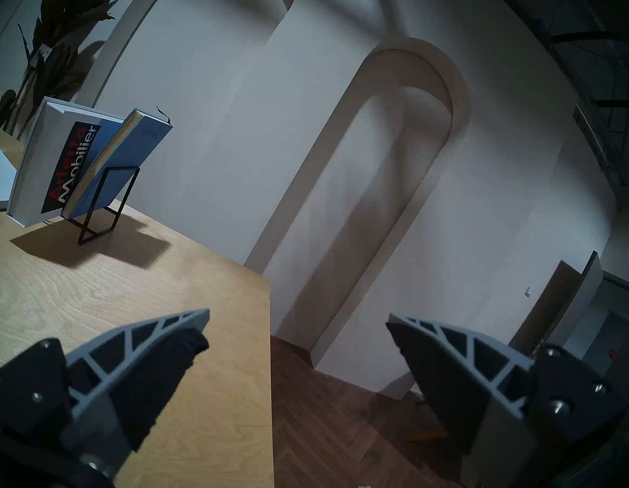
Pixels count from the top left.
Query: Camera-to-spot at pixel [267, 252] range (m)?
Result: About 1.75 m from the camera.
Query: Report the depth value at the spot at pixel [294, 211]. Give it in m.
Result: Roughly 1.71 m from the viewpoint.
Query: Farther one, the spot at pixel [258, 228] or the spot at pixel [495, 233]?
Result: Farther: the spot at pixel [495, 233]
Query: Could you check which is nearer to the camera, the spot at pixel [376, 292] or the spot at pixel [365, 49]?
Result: Closer: the spot at pixel [365, 49]
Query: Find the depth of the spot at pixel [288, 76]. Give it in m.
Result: I'd estimate 1.32 m.
